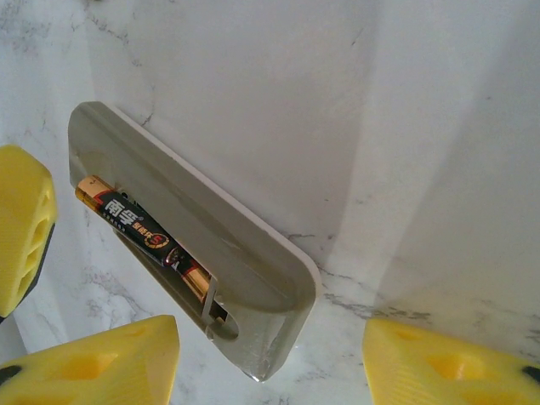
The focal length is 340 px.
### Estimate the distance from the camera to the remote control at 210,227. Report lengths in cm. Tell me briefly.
9.9 cm from the camera.

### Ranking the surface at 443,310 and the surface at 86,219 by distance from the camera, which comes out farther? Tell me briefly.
Farther: the surface at 86,219

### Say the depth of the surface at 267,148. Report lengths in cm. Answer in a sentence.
It's about 10.0 cm away.

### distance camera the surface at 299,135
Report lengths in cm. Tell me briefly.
9.2 cm.

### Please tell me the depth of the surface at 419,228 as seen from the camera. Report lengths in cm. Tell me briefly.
7.7 cm.

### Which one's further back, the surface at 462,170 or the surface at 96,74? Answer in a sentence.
That's the surface at 96,74.

